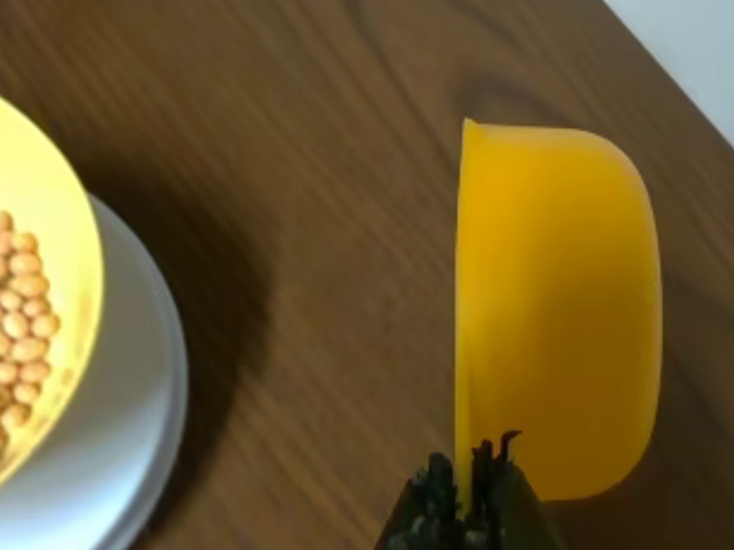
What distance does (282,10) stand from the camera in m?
0.33

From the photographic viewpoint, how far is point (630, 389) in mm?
110

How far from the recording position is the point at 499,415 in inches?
4.19

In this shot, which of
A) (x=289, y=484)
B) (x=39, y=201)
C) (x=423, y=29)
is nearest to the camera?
(x=39, y=201)

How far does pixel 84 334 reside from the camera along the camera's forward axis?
0.605 ft

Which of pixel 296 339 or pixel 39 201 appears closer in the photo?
pixel 39 201

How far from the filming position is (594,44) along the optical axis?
37.3 cm

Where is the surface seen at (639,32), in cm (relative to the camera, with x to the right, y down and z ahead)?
(13.9, -12.4, 37.9)

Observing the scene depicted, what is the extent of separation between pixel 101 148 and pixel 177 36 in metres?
0.06

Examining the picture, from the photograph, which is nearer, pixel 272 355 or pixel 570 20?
pixel 272 355

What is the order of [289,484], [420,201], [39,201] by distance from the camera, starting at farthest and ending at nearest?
1. [420,201]
2. [289,484]
3. [39,201]

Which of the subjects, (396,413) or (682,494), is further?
(682,494)

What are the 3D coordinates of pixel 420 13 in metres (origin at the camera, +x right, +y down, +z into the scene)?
(0.025, -0.119, 0.348)

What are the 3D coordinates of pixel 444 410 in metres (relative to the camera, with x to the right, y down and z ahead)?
(0.030, 0.051, 0.289)

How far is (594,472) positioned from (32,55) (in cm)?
26.1

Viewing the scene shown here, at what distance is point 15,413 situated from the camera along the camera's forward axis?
0.675 ft

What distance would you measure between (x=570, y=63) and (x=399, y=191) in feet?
0.39

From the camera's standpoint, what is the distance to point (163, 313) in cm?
23.6

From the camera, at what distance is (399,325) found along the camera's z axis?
0.969ft

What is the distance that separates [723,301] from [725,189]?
6.1 cm

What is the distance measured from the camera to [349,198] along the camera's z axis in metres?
0.31
